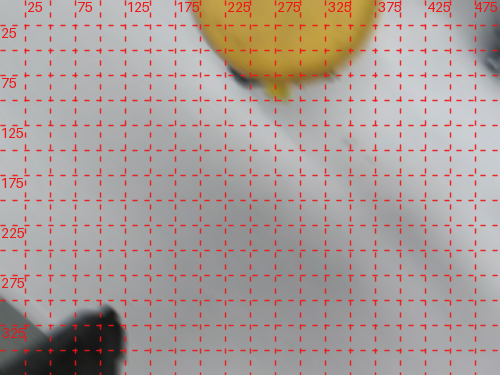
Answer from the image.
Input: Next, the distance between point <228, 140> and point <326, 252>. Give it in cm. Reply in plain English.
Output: In the real scene, point <228, 140> and point <326, 252> are separated by 4.6 centimetres, point to point.
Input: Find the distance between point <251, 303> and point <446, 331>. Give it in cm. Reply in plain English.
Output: The Euclidean distance from point <251, 303> to point <446, 331> measures 6.3 centimetres.
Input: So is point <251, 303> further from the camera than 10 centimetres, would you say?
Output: yes
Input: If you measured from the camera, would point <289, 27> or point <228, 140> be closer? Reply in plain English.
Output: Of the two, point <289, 27> and point <228, 140>, the one nearest the camera is point <289, 27>.
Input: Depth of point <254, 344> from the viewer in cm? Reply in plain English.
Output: The camera is separated from point <254, 344> by 22.3 centimetres.
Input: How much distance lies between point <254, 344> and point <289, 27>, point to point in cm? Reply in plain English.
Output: Point <254, 344> and point <289, 27> are 11.5 centimetres apart.
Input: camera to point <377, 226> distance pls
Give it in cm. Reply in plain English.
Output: From the lens, point <377, 226> is about 21.8 centimetres away.
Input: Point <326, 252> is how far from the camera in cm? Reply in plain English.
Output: The camera is separated from point <326, 252> by 21.9 centimetres.
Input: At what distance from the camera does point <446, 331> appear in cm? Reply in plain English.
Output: Seen from the camera, point <446, 331> lies at a depth of 22.0 centimetres.
